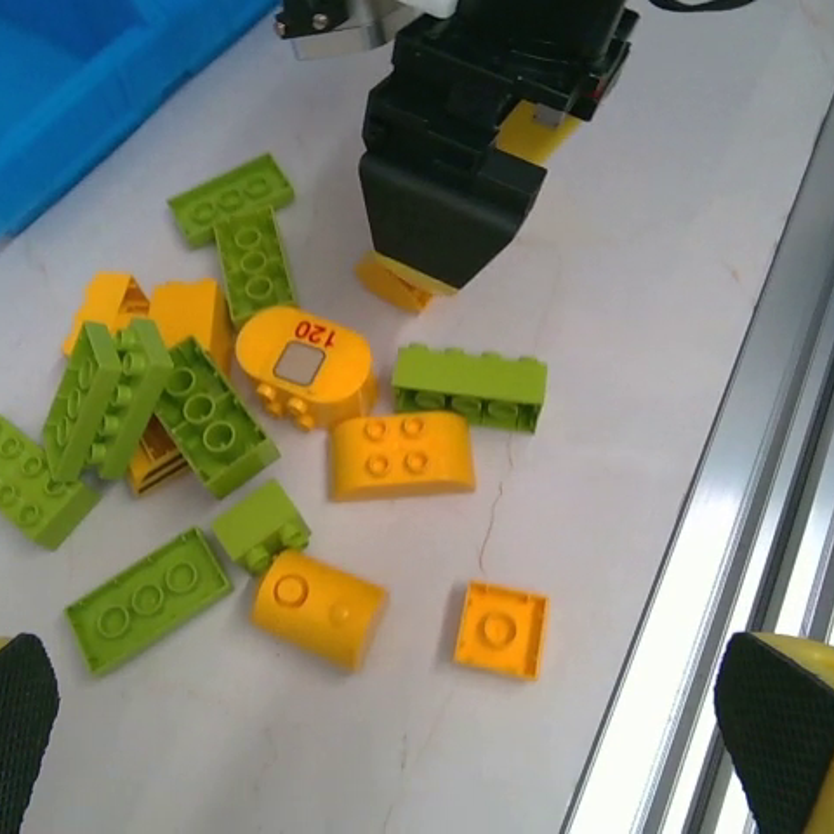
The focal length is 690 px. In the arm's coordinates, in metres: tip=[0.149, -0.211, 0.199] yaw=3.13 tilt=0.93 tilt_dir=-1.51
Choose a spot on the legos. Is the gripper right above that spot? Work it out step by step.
Legos: at (249, 435)
Spot straight below the gripper: (429, 733)
Gap right in the picture ≈ -0.067 m
Gap up in the picture ≈ 0.111 m
Picture right, in the arm's axes = (cos(yaw), sin(yaw)) = (cos(3.13), sin(3.13)) = (-1.000, 0.012)
Picture up, in the arm's axes = (-sin(yaw), cos(yaw)) = (-0.012, -1.000)
Move = gap right × picture right + gap up × picture up = -0.067 × (-1.000, 0.012) + 0.111 × (-0.012, -1.000) = (0.066, -0.112) m
Goal = tip + move = (0.149, -0.211) + (0.066, -0.112) = (0.215, -0.323) m
Distance to move = √(0.066² + (-0.112)²) = 0.130 m
Lined up (within 0.02 m)? 0.130 ≥ 0.02, so no
